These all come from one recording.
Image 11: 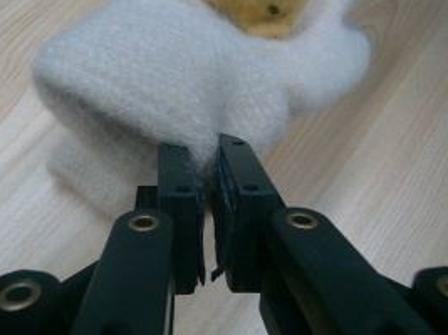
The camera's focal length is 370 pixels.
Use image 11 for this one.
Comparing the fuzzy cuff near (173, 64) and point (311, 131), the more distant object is point (311, 131).
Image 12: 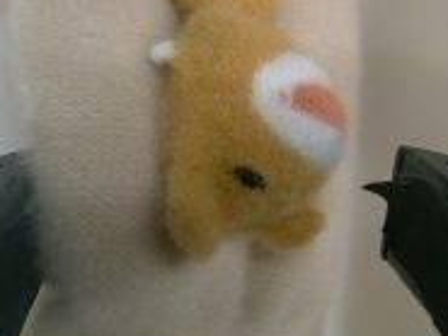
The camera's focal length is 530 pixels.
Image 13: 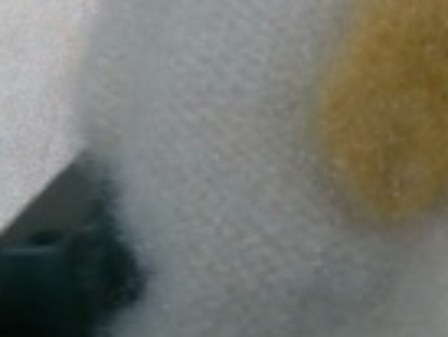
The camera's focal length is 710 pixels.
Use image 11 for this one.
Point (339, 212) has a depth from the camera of 203 millimeters.
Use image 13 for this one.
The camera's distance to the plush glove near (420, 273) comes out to 70 millimeters.
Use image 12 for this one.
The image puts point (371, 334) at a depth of 178 millimeters.
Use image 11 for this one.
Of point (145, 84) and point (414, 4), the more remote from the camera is point (414, 4).
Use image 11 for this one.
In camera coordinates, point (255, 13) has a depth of 142 millimeters.
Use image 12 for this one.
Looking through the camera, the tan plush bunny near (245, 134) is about 87 millimeters away.
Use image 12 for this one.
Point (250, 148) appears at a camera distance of 87 millimeters.
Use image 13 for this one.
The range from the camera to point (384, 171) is 70 millimeters.
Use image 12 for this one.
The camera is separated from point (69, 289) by 89 millimeters.
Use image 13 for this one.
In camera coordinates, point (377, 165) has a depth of 70 millimeters.
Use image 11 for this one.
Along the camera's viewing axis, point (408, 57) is 262 millimeters out.
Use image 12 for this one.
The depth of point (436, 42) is 184 millimeters.
